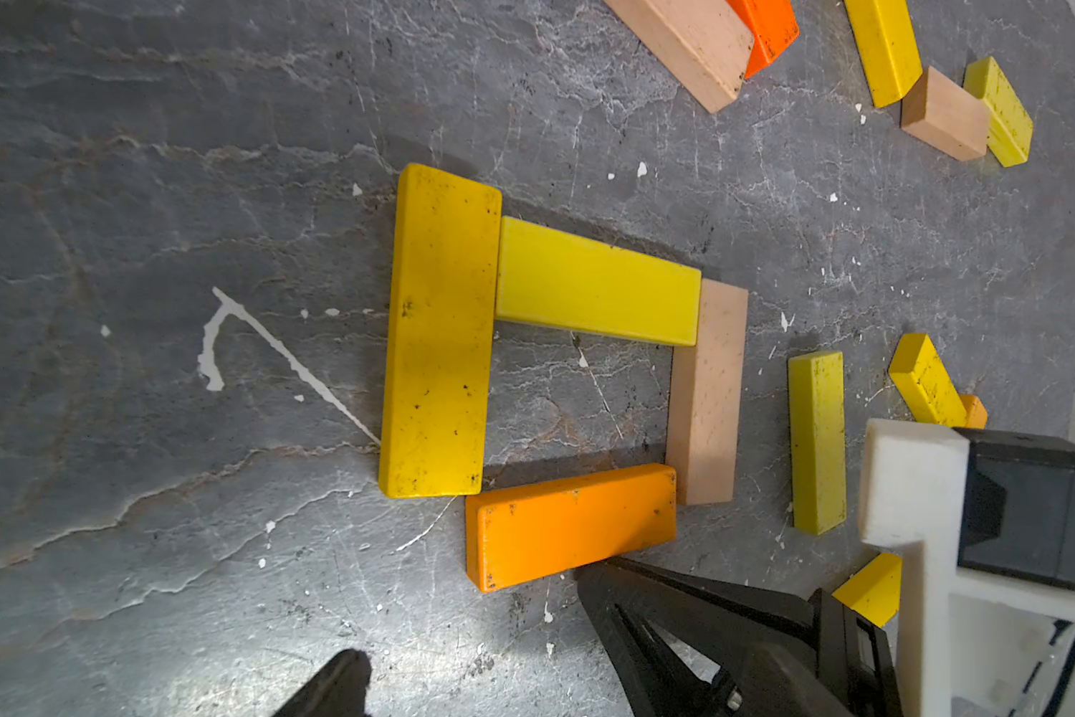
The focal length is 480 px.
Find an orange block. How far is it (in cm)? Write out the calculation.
Location: (549, 527)
Edges: (564, 479), (578, 565)
Size in the image = √((578 - 564)² + (565 - 479)²) = 87 px
Actual size ≈ 3.0 cm
Distance from the camera = focal length · actual size / size in the image = 480 · 3.0 / 87 = 16.6 cm
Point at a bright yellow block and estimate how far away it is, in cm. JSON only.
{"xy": [1013, 127], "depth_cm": 34.5}
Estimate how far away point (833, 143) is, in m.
0.258
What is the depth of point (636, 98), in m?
0.190
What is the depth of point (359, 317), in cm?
14.3
